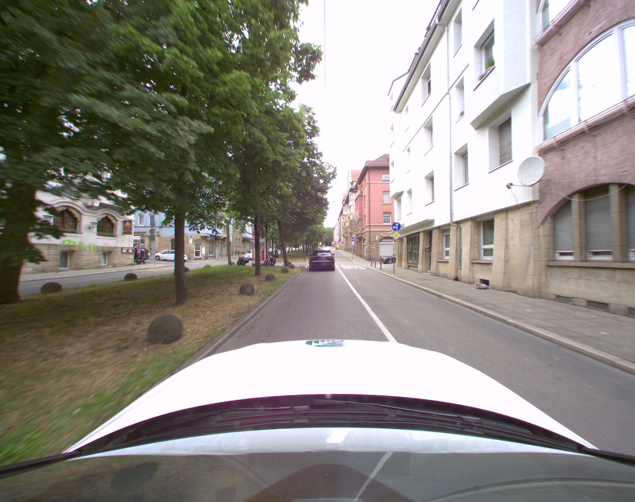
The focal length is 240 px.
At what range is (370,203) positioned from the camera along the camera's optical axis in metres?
36.7

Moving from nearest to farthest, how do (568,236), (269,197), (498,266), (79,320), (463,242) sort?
(79,320) < (568,236) < (498,266) < (463,242) < (269,197)

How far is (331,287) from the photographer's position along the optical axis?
982cm

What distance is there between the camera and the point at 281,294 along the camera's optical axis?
8563 millimetres

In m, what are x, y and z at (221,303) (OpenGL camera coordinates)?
(-2.67, -1.42, -6.34)

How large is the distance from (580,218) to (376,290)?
235 inches

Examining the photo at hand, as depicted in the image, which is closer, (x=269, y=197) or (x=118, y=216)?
(x=269, y=197)

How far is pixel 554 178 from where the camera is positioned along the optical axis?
680cm

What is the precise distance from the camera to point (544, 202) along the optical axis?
7.11 metres

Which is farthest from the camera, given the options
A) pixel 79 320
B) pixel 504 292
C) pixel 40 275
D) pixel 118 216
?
pixel 118 216

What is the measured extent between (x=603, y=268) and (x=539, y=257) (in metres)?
1.66

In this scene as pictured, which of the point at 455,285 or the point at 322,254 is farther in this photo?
the point at 322,254

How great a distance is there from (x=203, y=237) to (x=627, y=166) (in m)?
39.5

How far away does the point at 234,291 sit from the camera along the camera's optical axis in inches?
319

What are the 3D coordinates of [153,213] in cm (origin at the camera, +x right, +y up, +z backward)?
(-2489, 529, -3508)

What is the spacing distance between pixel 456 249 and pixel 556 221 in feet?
15.9

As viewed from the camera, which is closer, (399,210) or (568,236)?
(568,236)

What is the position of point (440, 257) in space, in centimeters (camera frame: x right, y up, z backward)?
(686, -47, -1376)

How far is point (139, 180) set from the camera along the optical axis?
10.5 feet

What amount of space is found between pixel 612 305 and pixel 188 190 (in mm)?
10088

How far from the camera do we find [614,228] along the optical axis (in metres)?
5.46

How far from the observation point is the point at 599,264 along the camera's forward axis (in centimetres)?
569

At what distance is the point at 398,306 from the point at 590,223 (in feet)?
17.4
